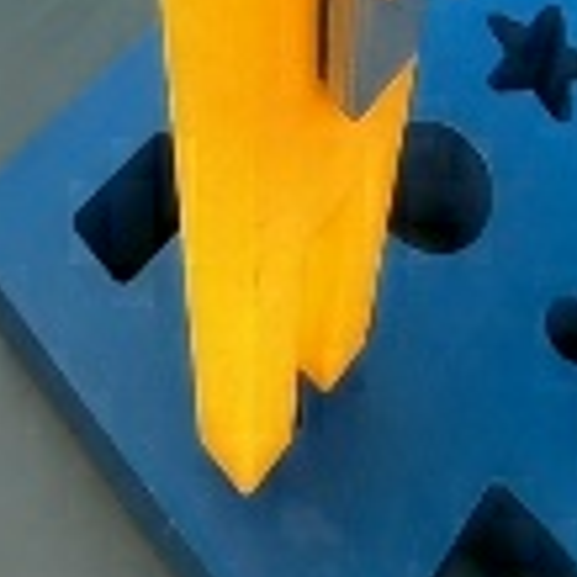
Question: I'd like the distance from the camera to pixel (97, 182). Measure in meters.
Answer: About 0.278m.

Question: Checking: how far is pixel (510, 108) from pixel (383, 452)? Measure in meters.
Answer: About 0.113m.

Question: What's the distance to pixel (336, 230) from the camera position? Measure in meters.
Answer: About 0.188m.

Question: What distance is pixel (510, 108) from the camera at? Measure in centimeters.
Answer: About 29.9cm.

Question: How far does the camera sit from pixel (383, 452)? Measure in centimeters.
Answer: About 24.7cm.

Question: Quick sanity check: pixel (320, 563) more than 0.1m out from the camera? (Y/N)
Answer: Y.

